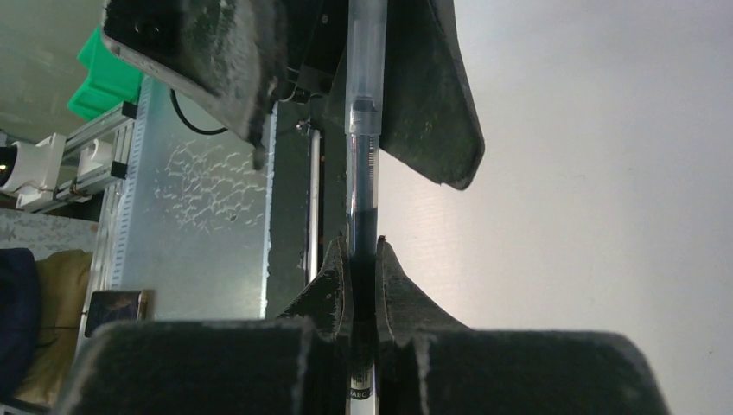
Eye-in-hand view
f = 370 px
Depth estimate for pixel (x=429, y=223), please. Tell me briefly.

Somewhere near 13.2 inches.

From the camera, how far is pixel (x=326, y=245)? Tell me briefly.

Around 15.4 inches.

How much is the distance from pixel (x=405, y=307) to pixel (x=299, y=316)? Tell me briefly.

approx 0.9 inches

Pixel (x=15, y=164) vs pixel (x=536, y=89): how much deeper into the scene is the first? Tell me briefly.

17.9 inches farther.

